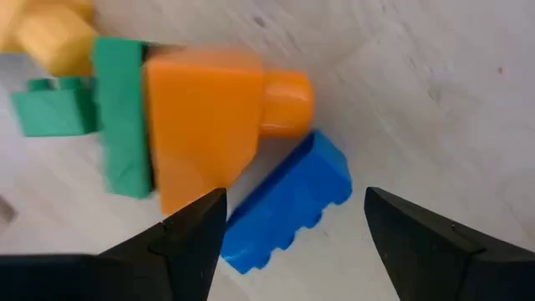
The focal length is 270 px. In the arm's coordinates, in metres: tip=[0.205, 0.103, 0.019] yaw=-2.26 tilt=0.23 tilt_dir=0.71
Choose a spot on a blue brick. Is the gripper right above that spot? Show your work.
Blue brick: pixel (287, 201)
Spot straight below the gripper: (295, 192)
Error right in the image ≈ -0.003 m
Error up in the image ≈ -0.005 m
Image right, in the arm's axes = (cos(yaw), sin(yaw)) = (cos(-2.26), sin(-2.26)) = (-0.636, -0.772)
Image up, in the arm's axes = (-sin(yaw), cos(yaw)) = (0.772, -0.636)
Move = error right × image right + error up × image up = -0.003 × (-0.636, -0.772) + (-0.005) × (0.772, -0.636) = (-0.002, 0.005) m
New position = tip + move = (0.205, 0.103) + (-0.002, 0.005) = (0.203, 0.108) m
Length of the move = √((-0.002)² + 0.005²) = 0.005 m
Lined up (within 0.02 m)? 0.005 < 0.02, so yes
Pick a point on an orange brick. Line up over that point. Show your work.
Orange brick: pixel (205, 121)
Spot straight below the gripper: (295, 192)
Error right in the image ≈ -0.034 m
Error up in the image ≈ 0.030 m
Image right, in the arm's axes = (cos(yaw), sin(yaw)) = (cos(-2.26), sin(-2.26)) = (-0.636, -0.772)
Image up, in the arm's axes = (-sin(yaw), cos(yaw)) = (0.772, -0.636)
Move = error right × image right + error up × image up = -0.034 × (-0.636, -0.772) + 0.030 × (0.772, -0.636) = (0.045, 0.007) m
New position = tip + move = (0.205, 0.103) + (0.045, 0.007) = (0.250, 0.110) m
Length of the move = √(0.045² + 0.007²) = 0.046 m
Lined up before the move (within 0.02 m)? 0.046 ≥ 0.02, so no
